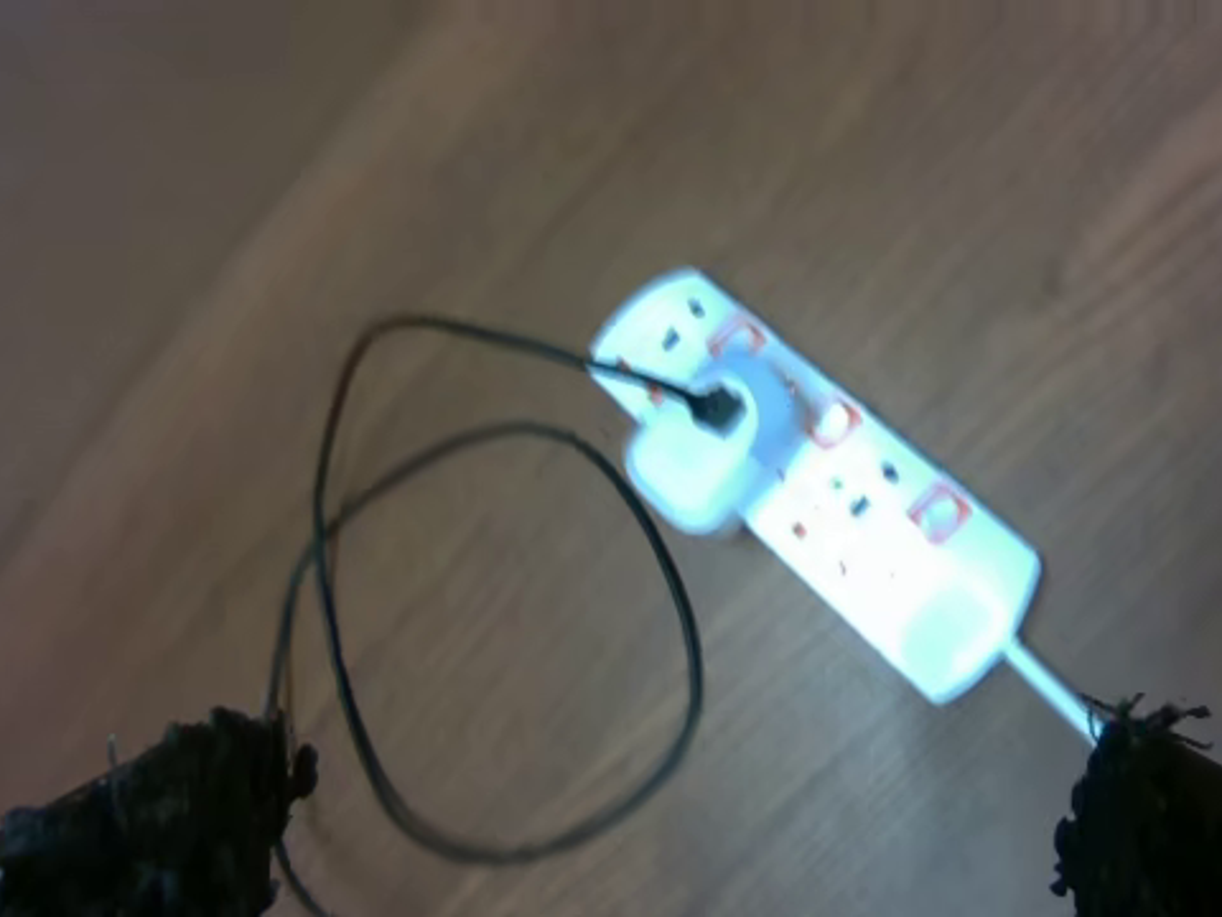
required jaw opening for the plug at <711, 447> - 0.05 m.
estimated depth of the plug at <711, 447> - 0.31 m.
